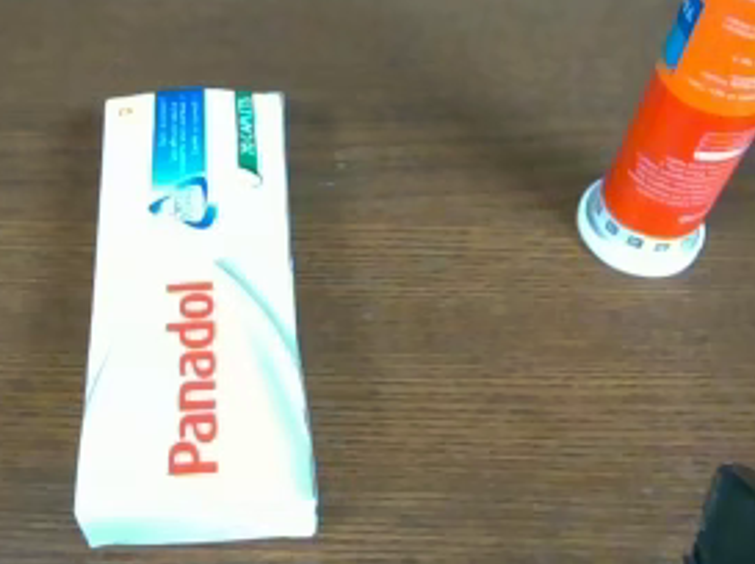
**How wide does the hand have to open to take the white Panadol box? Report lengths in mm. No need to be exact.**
48 millimetres

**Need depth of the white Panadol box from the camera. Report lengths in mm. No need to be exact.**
191 millimetres

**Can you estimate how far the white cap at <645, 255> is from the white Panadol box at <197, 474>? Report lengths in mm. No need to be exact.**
140 millimetres

